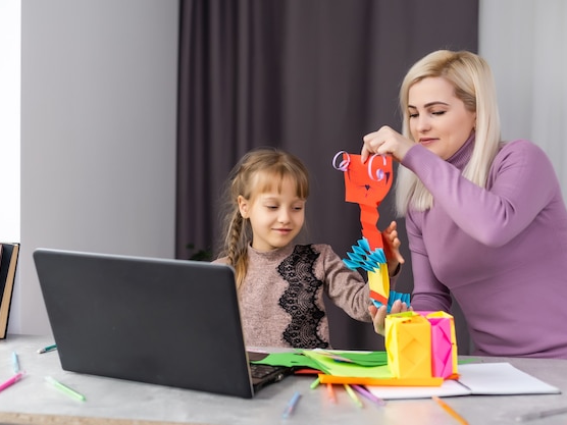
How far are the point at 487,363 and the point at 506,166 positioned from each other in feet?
1.65

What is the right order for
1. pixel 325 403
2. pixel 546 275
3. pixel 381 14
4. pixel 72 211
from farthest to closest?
pixel 381 14
pixel 72 211
pixel 546 275
pixel 325 403

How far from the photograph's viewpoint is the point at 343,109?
8.88ft

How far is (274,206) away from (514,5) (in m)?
1.27

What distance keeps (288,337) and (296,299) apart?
0.10 meters

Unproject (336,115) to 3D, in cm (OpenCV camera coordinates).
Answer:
(20, -36, 272)

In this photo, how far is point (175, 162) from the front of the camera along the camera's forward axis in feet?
9.31

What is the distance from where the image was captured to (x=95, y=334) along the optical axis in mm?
1171

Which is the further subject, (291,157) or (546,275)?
(291,157)

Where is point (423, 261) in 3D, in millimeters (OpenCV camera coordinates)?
(374, 131, 1931)

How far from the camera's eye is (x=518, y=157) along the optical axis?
1642 millimetres

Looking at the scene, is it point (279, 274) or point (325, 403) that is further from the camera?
point (279, 274)

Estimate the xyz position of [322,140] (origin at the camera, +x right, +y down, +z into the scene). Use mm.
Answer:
(148, -273, 2730)

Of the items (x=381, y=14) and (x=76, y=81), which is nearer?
(x=76, y=81)

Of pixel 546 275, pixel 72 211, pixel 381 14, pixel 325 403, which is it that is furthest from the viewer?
pixel 381 14

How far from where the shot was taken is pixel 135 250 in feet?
8.11

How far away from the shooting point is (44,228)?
1.91 m

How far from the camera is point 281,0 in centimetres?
274

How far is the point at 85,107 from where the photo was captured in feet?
6.94

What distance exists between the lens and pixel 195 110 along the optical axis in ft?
9.23

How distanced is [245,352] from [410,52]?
1.83 meters

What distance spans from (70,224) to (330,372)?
1.09 m

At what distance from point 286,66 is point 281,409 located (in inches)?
75.1
